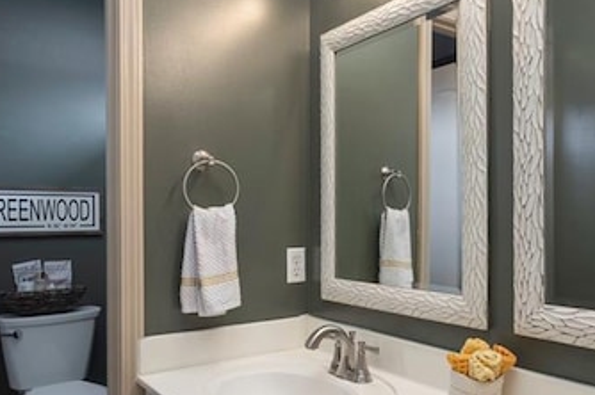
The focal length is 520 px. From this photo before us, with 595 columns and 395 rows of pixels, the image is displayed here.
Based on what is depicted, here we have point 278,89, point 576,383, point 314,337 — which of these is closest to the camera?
point 576,383

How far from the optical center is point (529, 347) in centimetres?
105

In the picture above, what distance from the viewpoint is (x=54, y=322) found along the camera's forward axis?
2.49m

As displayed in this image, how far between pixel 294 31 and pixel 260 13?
0.13m

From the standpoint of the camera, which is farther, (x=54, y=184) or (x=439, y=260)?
(x=54, y=184)

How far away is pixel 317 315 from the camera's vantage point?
1.68 meters

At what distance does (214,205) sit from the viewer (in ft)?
5.22

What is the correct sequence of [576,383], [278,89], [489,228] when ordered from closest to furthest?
[576,383]
[489,228]
[278,89]

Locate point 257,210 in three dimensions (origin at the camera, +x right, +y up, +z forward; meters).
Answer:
(-0.12, -0.04, 1.66)

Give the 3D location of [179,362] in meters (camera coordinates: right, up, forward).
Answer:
(-0.33, -0.46, 1.49)

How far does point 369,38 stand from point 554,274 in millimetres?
861

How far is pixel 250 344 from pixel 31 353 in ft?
4.42

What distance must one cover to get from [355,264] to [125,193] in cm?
66

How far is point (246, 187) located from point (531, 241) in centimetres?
88

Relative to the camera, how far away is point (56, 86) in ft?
9.01

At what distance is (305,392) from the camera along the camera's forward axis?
1419mm

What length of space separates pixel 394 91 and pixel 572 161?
0.58 meters

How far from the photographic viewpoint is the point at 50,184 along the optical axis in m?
2.71

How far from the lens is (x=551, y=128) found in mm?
1024

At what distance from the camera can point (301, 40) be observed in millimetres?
1762

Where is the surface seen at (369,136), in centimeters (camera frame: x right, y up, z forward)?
(22, 18, 153)

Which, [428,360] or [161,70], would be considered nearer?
[428,360]

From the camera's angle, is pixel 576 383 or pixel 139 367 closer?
pixel 576 383
